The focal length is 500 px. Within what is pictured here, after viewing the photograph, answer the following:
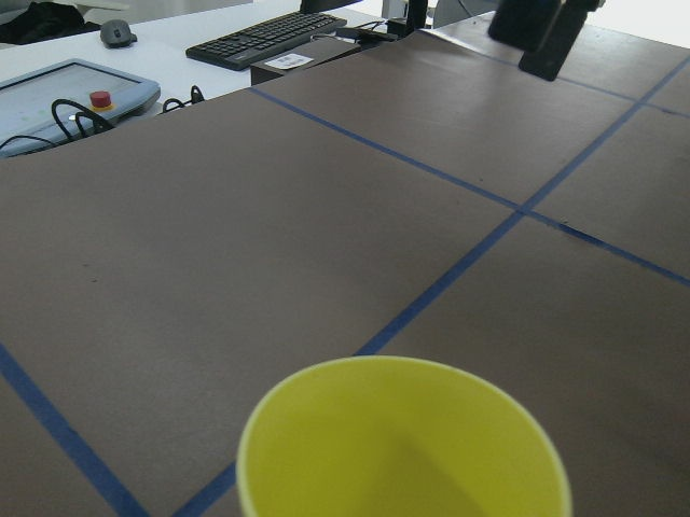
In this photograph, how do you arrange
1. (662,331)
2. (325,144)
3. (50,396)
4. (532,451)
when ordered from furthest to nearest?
1. (325,144)
2. (662,331)
3. (50,396)
4. (532,451)

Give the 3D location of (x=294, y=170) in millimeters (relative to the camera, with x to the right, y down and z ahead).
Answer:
(-51, -92, 509)

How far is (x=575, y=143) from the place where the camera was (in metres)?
0.605

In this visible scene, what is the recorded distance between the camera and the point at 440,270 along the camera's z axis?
40.3cm

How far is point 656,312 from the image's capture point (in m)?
0.383

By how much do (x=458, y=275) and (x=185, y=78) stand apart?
73.5cm

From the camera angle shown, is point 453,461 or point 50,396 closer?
point 453,461

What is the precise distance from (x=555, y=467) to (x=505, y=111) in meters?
0.605

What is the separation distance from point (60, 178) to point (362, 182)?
0.286 meters

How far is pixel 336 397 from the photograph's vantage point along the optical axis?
0.163 meters

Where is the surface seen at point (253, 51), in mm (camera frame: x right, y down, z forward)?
(-183, -421, 1005)

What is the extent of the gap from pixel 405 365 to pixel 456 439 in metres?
0.030

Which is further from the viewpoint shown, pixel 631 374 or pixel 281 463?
pixel 631 374

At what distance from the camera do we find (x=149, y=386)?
0.988 ft

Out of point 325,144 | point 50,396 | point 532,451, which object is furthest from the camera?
point 325,144

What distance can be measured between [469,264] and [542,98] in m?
0.422

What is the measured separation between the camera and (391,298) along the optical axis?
374 millimetres

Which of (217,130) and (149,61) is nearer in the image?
(217,130)

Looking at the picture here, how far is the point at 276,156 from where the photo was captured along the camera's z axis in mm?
530

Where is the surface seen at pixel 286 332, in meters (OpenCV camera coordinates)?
(-0.040, 0.049, 0.341)

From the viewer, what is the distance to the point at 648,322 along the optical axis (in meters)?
0.374

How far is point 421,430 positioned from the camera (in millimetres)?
167

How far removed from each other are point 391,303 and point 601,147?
39.9cm
